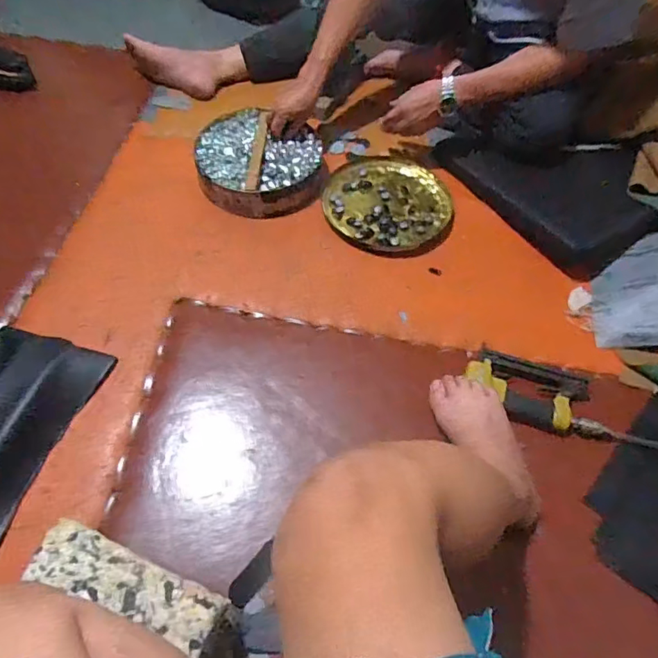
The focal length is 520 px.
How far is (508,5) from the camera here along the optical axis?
1.044 metres

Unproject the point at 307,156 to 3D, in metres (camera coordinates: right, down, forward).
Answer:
(-0.044, -0.347, 1.043)

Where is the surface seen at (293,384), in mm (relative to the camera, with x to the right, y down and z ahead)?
(-56, 86, 812)

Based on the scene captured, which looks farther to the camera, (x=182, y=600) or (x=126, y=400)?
(x=126, y=400)

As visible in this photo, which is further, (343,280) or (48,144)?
(48,144)

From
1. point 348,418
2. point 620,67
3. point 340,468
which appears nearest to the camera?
point 340,468

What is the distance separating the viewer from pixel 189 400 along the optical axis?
2.639ft

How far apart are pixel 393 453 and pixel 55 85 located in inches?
48.34

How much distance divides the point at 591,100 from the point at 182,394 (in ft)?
3.060

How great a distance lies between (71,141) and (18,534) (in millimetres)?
878

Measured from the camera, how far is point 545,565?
0.693 m

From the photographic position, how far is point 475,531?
49.1 cm

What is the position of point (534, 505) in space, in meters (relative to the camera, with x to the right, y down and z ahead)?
(0.280, 0.241, 0.708)

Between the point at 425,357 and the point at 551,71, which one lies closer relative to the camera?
the point at 425,357

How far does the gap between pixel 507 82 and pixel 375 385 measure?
675 mm

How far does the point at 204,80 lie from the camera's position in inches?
47.20

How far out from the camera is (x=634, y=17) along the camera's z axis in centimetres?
93.0

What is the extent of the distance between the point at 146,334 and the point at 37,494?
0.922 feet

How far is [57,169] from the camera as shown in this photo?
115.0 cm

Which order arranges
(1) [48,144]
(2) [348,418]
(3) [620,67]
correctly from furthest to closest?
1. (1) [48,144]
2. (3) [620,67]
3. (2) [348,418]

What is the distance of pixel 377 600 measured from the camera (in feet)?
1.131

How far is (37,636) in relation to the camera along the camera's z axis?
42.8 cm

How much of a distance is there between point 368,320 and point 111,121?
2.650ft
